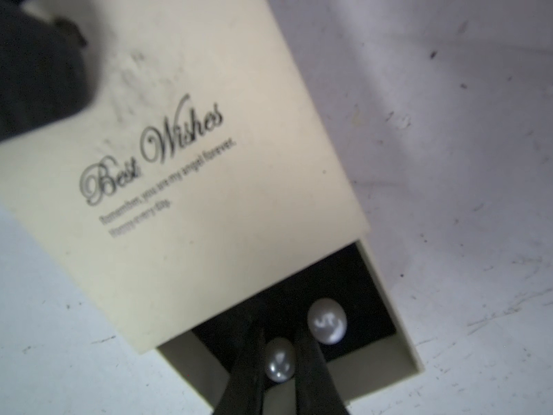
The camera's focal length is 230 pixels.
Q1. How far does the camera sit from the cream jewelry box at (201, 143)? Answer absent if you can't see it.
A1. 0.06 meters

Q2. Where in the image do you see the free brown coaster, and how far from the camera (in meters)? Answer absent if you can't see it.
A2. absent

